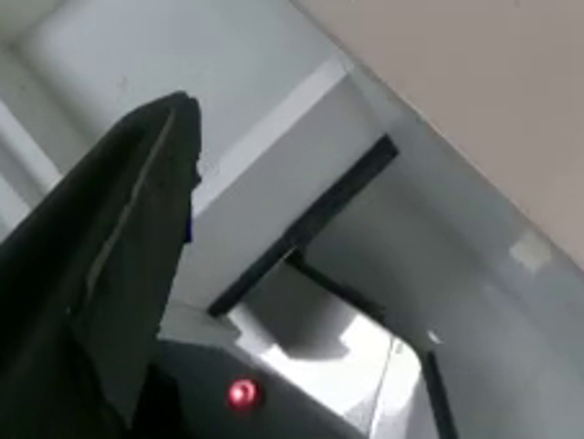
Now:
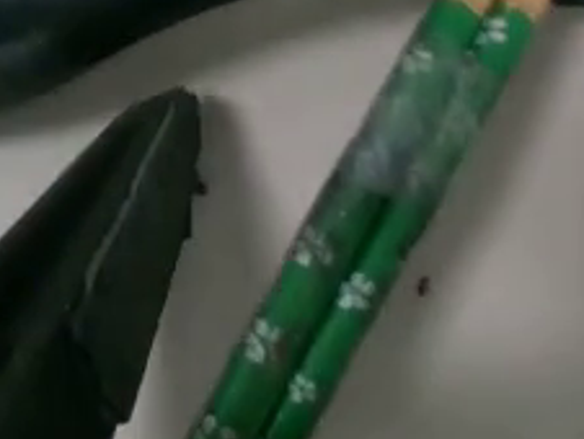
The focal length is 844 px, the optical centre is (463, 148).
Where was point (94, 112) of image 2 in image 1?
out of view
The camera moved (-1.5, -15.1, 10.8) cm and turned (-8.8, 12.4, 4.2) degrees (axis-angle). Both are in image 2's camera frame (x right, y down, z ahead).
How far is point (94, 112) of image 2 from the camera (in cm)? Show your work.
Same point in image 1: out of view, so can't triangulate
Depth ≈ 14.0 cm
